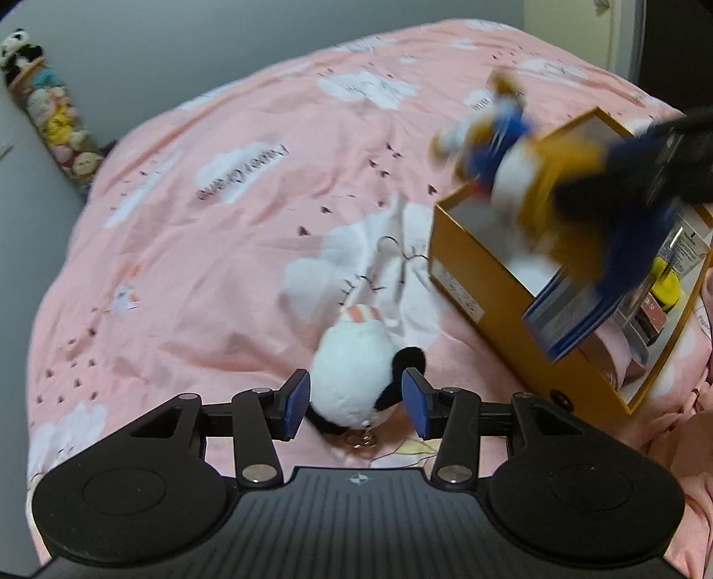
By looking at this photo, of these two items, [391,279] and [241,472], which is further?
[391,279]

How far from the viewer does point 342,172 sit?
47.9cm

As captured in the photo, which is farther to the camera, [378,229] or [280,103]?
[280,103]

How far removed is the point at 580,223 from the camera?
96mm

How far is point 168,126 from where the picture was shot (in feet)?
2.56

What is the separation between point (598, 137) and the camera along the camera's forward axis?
1.024 feet

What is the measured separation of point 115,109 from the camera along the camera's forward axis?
1.34m

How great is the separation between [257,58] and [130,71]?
2.543ft

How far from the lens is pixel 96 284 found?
0.44 meters

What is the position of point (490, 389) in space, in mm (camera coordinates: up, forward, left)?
(-85, 287, -123)

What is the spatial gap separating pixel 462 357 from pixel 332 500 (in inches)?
10.86

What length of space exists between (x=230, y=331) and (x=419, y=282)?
0.20 metres

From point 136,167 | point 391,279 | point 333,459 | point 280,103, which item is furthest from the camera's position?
point 136,167

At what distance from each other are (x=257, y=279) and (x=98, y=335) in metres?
0.30

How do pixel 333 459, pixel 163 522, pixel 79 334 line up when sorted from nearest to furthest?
pixel 163 522 < pixel 333 459 < pixel 79 334

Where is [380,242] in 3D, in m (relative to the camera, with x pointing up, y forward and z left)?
(0.059, 0.345, -0.023)

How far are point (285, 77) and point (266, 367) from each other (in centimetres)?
86.7

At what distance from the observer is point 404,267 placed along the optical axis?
360 millimetres

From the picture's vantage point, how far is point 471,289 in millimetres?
274

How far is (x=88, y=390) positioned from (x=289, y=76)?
907 mm

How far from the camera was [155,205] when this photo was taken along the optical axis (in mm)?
490

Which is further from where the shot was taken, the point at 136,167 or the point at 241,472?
the point at 136,167

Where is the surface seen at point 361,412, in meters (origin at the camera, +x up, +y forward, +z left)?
(-0.082, 0.229, -0.002)
